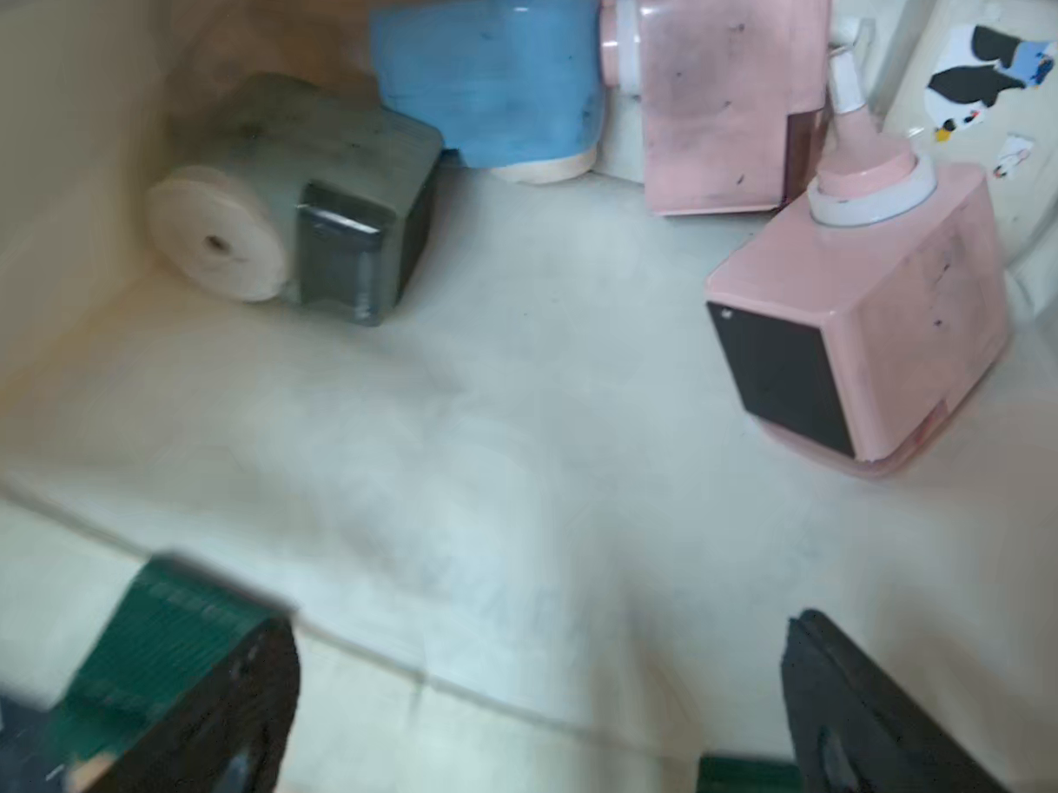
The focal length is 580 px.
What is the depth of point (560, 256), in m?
0.226
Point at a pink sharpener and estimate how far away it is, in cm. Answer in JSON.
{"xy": [860, 302], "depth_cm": 14.4}
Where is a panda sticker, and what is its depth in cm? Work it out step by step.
Pixel: (988, 63)
Endpoints: (962, 26), (1002, 92)
Size in the image = √((1002 − 962)² + (92 − 26)²) = 77 px
True size ≈ 2.2 cm
Distance from the camera = focal length × true size ÷ size in the image = 580 × 2.2 ÷ 77 = 16.6 cm
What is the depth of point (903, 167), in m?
0.163
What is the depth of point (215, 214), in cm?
18.2
